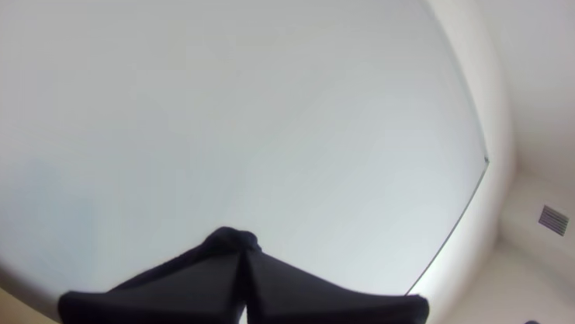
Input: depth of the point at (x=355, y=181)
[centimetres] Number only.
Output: 68.6
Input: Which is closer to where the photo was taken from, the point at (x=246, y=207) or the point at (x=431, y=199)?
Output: point at (x=246, y=207)
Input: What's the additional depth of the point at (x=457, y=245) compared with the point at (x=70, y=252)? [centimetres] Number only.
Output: 71.5
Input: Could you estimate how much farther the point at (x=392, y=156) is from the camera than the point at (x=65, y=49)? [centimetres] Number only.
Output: 39.5
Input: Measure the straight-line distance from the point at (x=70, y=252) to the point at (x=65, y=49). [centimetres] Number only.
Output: 42.6
